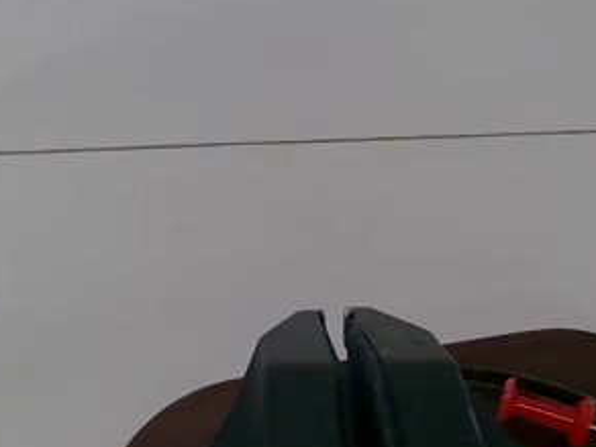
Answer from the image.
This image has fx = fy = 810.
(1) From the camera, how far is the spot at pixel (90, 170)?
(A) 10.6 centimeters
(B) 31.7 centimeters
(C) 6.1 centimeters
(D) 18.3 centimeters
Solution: (D)
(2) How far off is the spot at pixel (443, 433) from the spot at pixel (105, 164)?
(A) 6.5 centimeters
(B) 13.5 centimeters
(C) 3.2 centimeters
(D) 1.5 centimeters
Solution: (B)
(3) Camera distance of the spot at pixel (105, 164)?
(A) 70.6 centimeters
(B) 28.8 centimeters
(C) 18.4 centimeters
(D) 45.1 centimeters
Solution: (C)
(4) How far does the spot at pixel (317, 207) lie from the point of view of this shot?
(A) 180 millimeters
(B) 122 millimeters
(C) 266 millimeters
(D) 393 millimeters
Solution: (A)
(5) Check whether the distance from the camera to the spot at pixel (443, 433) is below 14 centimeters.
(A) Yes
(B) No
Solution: (A)
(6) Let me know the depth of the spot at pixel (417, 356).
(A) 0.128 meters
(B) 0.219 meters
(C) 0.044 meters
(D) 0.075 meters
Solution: (D)
